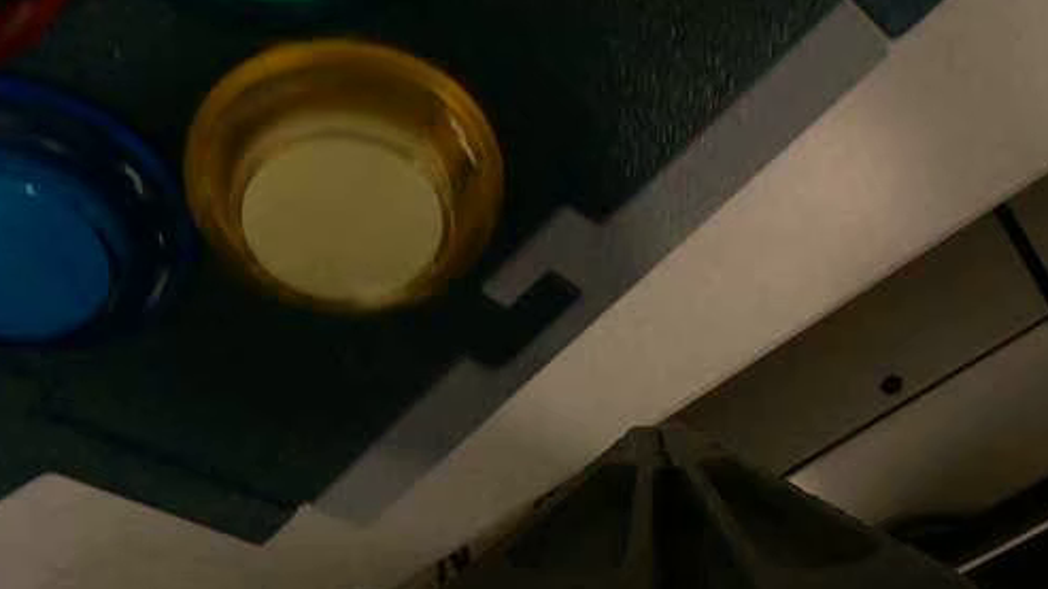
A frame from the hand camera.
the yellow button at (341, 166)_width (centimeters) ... 3.1
